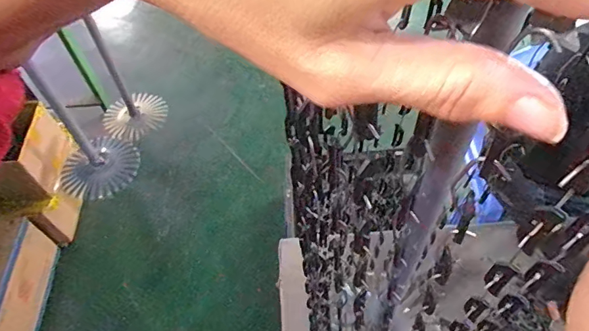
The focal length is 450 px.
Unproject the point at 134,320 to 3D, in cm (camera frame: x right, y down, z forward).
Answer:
(-57.9, 56.0, 161.3)

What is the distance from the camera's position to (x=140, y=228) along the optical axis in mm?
1734

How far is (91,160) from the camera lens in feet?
4.011

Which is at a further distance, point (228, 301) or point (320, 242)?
point (228, 301)

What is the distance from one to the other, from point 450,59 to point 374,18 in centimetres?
2.0

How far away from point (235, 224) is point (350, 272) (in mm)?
1062

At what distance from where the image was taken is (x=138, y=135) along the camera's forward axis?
1484 mm

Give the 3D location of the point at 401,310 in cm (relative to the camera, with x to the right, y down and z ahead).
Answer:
(17.8, 24.1, 73.8)

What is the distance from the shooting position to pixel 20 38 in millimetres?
187

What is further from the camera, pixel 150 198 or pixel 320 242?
pixel 150 198

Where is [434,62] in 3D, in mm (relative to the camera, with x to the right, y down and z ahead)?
(32, -24, 103)

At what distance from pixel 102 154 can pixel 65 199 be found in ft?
1.024

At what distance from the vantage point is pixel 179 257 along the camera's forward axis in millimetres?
1725

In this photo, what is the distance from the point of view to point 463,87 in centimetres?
10.3

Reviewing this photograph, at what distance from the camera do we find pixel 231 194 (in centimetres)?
178.7

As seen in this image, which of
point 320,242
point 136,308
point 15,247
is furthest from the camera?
point 136,308

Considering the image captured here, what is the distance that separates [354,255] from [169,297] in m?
1.134

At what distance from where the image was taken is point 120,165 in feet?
4.054

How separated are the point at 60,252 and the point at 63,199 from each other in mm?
214

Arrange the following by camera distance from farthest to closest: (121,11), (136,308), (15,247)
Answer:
(121,11) → (136,308) → (15,247)

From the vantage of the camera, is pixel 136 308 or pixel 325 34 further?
pixel 136 308

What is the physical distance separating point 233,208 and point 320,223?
1066 millimetres

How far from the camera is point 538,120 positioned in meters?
0.103
